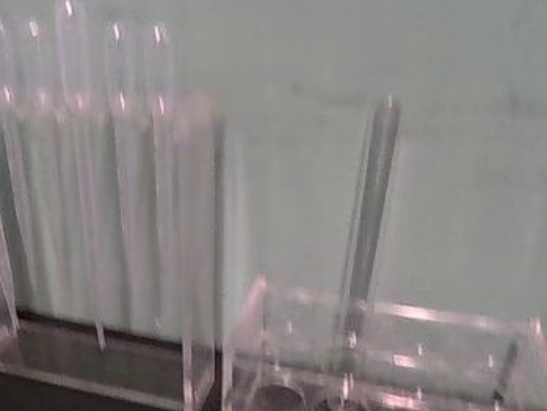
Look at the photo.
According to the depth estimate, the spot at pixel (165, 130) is 12.2 inches from the camera.
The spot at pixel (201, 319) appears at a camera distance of 15.8 inches.
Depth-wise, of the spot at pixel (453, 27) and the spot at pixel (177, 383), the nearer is the spot at pixel (453, 27).
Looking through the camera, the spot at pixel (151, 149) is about 15.1 inches away.
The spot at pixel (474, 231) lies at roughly 13.9 inches from the camera.
